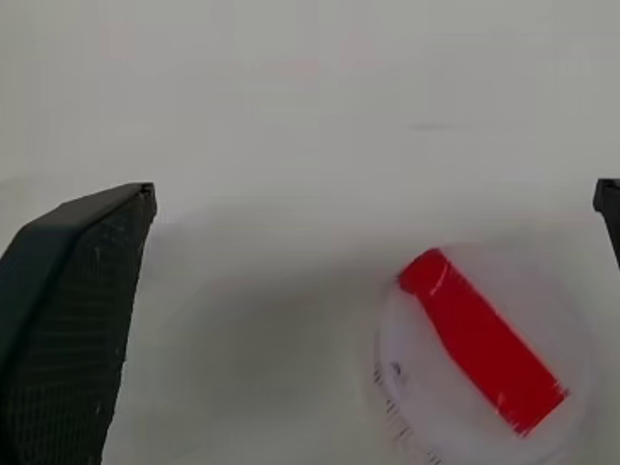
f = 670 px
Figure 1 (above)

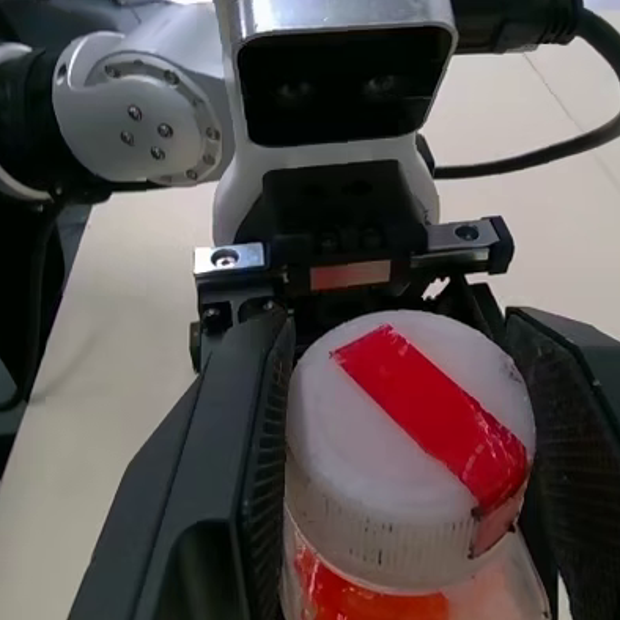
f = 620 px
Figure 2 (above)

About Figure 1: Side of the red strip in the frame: right.
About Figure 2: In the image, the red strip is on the right.
